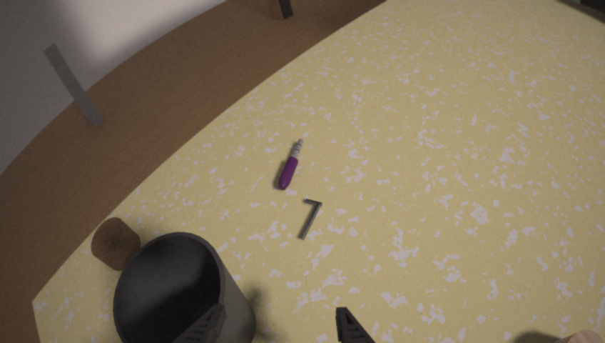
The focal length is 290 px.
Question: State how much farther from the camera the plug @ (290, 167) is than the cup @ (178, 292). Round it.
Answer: It's 9cm deeper.

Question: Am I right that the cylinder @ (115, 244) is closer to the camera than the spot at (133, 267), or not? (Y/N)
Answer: N

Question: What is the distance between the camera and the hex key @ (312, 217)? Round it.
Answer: About 24cm from the camera.

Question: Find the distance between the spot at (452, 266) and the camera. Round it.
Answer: It's about 19cm away.

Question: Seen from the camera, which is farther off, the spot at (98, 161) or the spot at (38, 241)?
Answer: It would be the spot at (98, 161).

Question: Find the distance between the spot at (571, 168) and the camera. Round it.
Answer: Maybe 21cm.

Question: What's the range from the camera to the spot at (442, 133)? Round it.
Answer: It's about 28cm away.

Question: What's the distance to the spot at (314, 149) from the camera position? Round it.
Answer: Roughly 30cm.

